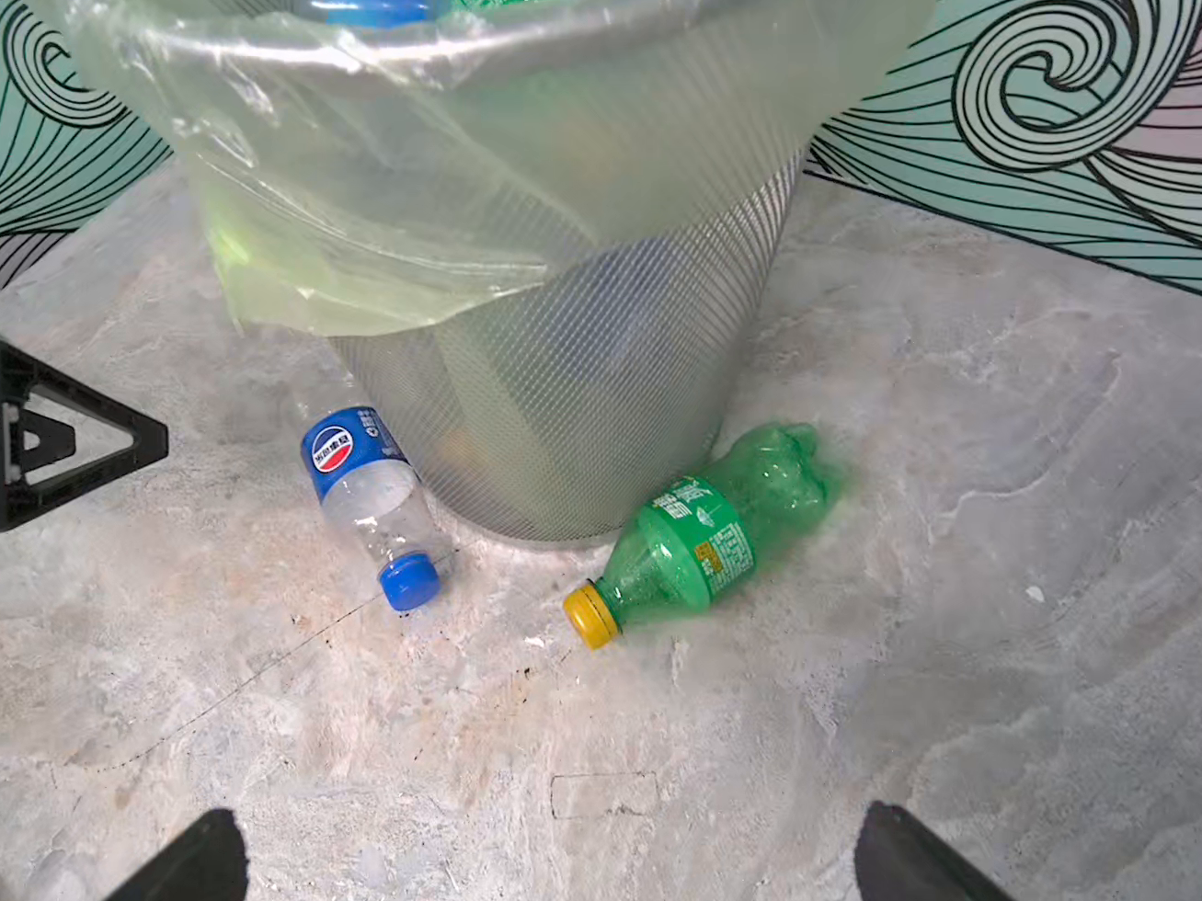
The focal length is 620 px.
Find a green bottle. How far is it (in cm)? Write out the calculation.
Position in the image: (728, 518)
Edges: (578, 630), (816, 452)
Apparent span = √((816 - 578)² + (630 - 452)²) = 297 px
Actual span ≈ 16.1 cm
Distance from the camera = focal length · actual span / apparent span = 620 · 16.1 / 297 = 33.6 cm
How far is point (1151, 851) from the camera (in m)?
0.278
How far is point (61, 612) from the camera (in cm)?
39.7
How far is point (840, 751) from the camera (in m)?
0.310
